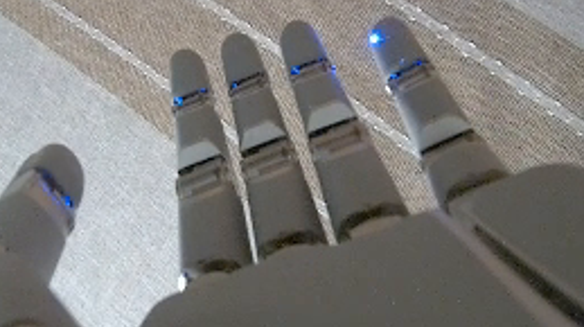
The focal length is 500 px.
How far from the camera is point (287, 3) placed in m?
0.57

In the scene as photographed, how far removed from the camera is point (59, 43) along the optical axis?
25.15 inches

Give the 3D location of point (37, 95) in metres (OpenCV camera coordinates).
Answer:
(-0.364, -0.088, 0.658)

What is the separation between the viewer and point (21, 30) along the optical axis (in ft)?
2.13

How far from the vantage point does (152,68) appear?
0.61 meters

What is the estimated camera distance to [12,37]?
25.76 inches

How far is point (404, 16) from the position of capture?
547 mm

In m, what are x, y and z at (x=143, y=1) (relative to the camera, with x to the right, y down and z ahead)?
(-0.190, -0.191, 0.603)

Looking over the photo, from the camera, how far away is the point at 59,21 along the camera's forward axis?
0.63 metres

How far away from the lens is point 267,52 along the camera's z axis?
1.901ft

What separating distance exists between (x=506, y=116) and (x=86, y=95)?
495 mm

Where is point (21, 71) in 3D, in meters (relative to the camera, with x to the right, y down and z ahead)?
(-0.391, -0.122, 0.659)

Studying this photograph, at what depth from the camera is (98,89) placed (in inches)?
25.00
